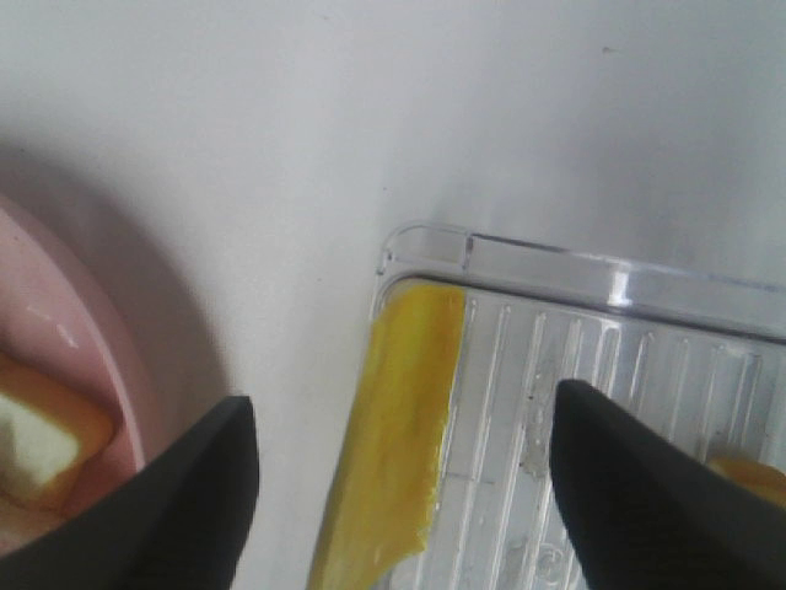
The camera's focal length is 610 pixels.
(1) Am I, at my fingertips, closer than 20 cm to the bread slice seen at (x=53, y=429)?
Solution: Yes
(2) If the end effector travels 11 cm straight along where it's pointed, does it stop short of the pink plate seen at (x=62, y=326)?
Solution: No
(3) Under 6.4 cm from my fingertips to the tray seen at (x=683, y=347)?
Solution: No
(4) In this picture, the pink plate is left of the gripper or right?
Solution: left
